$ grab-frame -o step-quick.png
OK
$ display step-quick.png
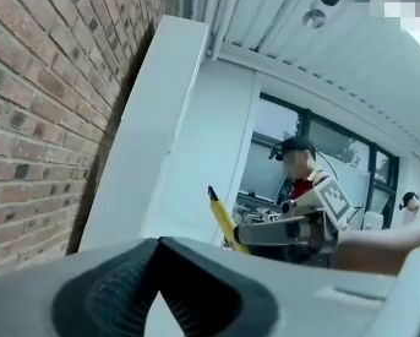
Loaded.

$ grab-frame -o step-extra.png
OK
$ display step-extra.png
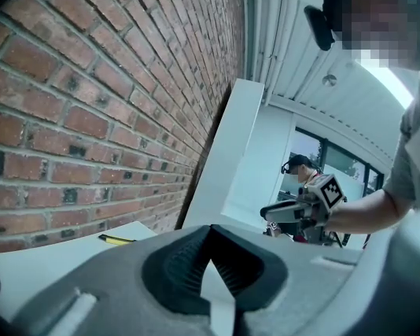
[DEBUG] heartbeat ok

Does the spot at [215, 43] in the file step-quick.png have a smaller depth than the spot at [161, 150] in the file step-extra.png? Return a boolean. False
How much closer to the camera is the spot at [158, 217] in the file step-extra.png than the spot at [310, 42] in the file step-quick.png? 1.23 metres
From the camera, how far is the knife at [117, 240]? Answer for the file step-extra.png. About 0.26 metres
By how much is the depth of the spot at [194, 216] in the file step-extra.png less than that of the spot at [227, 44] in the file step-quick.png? 1.25 metres
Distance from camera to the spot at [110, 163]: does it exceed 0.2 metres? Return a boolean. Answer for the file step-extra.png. True
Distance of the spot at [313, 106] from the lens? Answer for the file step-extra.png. About 1.76 metres
